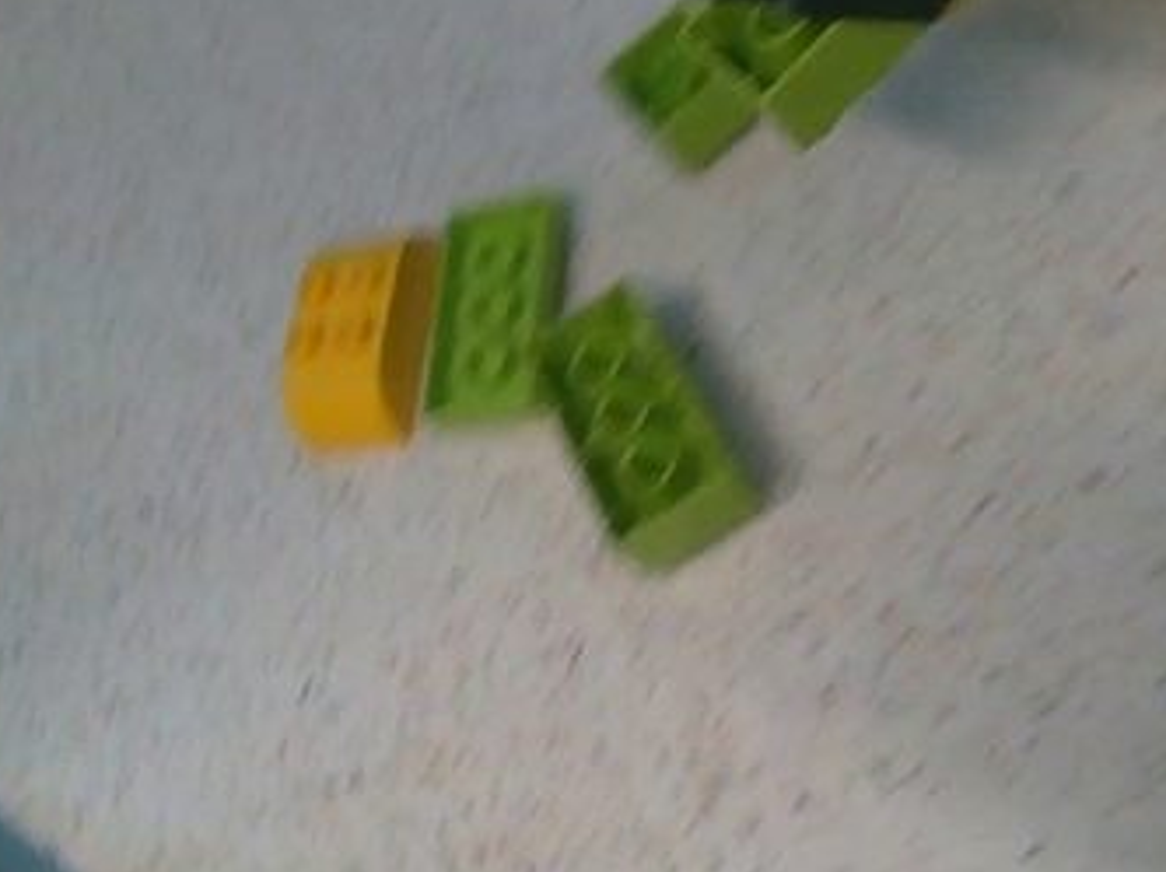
Operator: What is the real-world size of the studded yellow block seen at (355, 358) at its longest, in centimeters? Roughly is fine.
Robot: Lengthwise, the studded yellow block seen at (355, 358) comes in at around 6 cm.
Operator: Give me the width of the studded yellow block seen at (355, 358), please. Measure in centimeters. Roughly is fine.
Robot: The real width of the studded yellow block seen at (355, 358) is roughly 4 cm.
Operator: Does the width of the long green brick seen at (667, 481) exceed 6.5 cm?
Robot: no
Operator: Between the long green brick seen at (667, 481) and the studded yellow block seen at (355, 358), which is further from where the shot was taken?
Robot: Of the studded yellow block seen at (355, 358) and the long green brick seen at (667, 481), the camera is farther from the studded yellow block.
